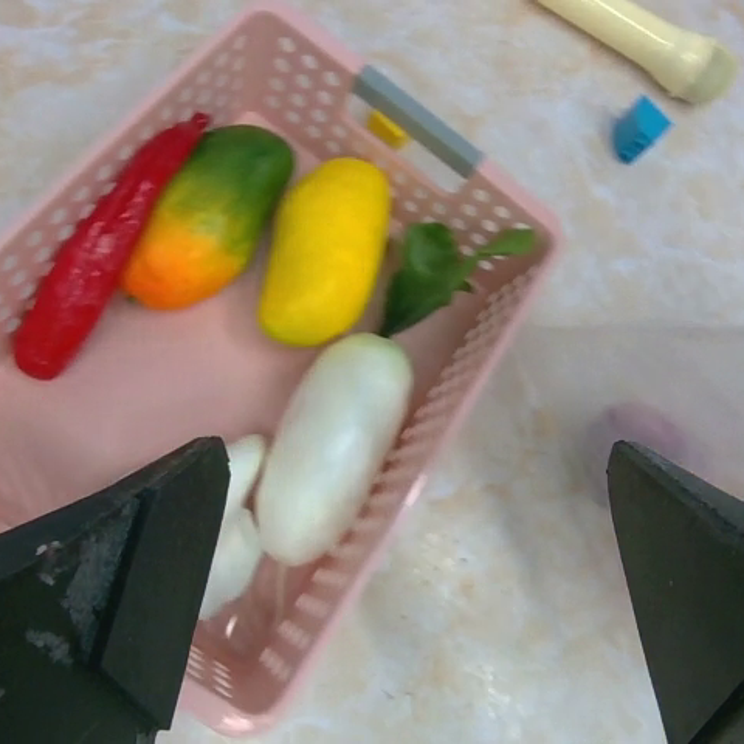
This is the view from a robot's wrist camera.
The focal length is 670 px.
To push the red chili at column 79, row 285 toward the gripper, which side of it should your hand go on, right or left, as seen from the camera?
Left.
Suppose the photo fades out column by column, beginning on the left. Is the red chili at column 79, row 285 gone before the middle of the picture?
Yes.
